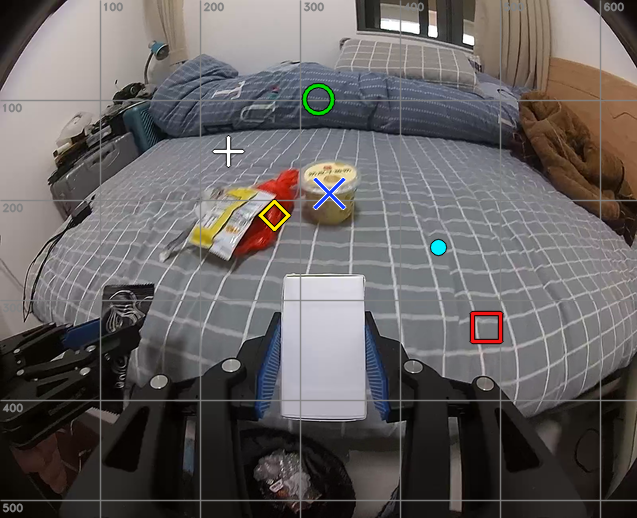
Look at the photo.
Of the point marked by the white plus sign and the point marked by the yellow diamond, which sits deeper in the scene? the point marked by the white plus sign
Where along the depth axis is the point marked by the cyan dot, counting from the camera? 30.8 cm
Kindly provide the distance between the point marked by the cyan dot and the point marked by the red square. 13.0 cm
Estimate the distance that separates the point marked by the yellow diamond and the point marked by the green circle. 62.0 cm
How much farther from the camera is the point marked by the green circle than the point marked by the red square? 48.9 cm
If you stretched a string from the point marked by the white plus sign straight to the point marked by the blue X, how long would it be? 54.0 cm
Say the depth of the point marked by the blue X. 30.5 cm
